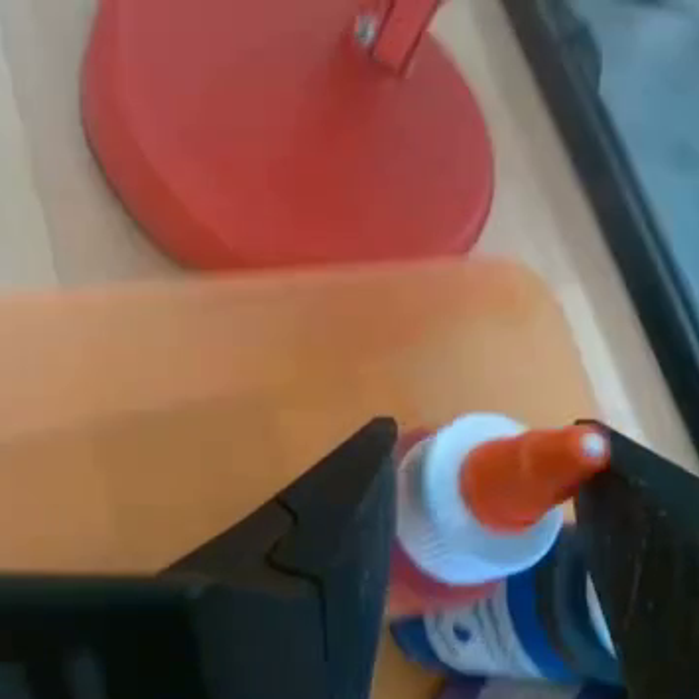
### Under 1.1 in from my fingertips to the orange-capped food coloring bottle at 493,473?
yes

